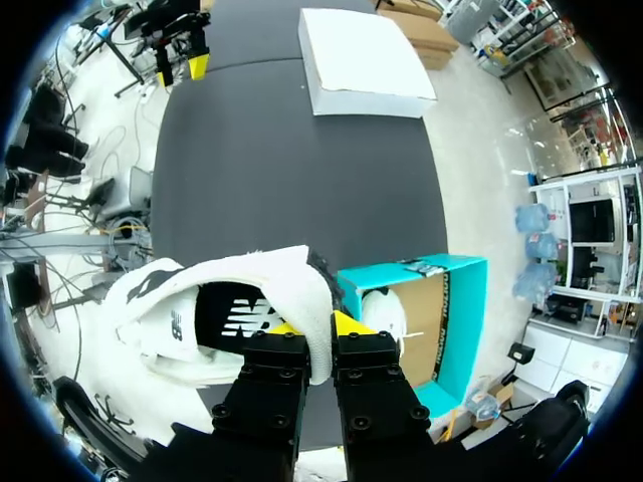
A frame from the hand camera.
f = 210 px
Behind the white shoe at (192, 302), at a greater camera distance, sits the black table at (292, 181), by 318 mm.
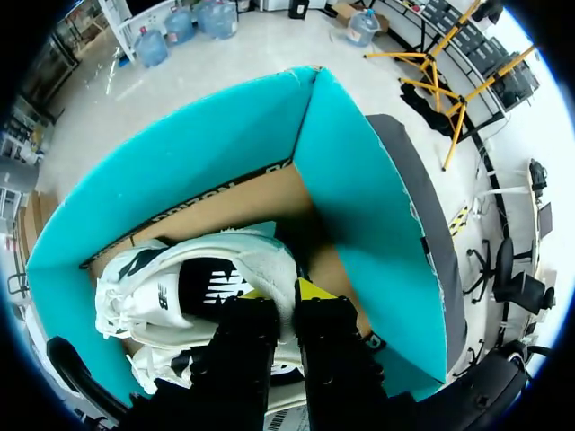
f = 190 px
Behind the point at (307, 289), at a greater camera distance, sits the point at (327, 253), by 124 mm.
